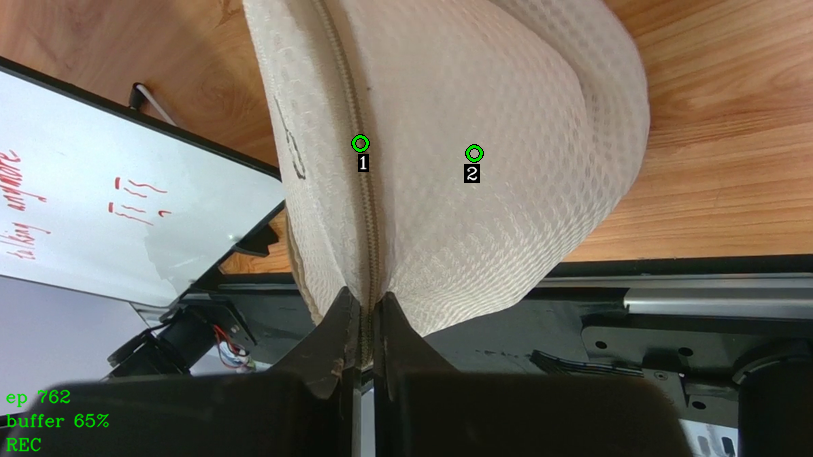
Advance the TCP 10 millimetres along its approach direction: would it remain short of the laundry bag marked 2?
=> Yes
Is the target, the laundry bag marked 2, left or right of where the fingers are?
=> Right
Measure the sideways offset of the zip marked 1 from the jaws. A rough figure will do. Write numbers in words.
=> Two millimetres to the left
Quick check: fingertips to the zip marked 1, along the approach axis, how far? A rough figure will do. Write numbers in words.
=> Fourteen millimetres
